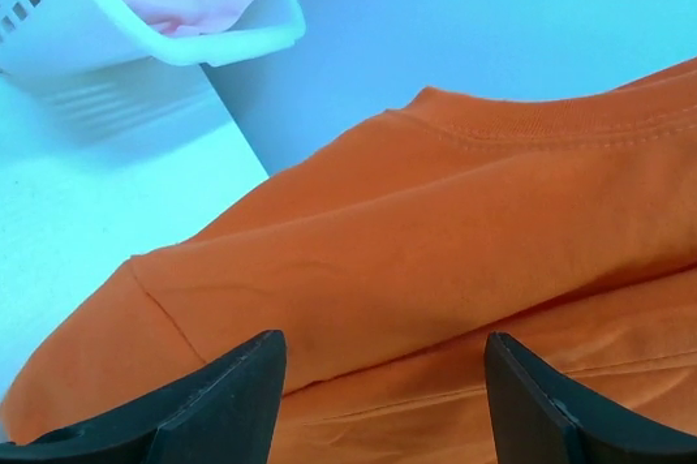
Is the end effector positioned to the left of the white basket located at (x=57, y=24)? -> No
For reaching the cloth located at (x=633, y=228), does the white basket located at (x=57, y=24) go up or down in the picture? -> Down
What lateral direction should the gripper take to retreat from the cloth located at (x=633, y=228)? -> Left
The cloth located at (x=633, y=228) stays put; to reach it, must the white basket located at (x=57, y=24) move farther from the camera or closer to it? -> Closer
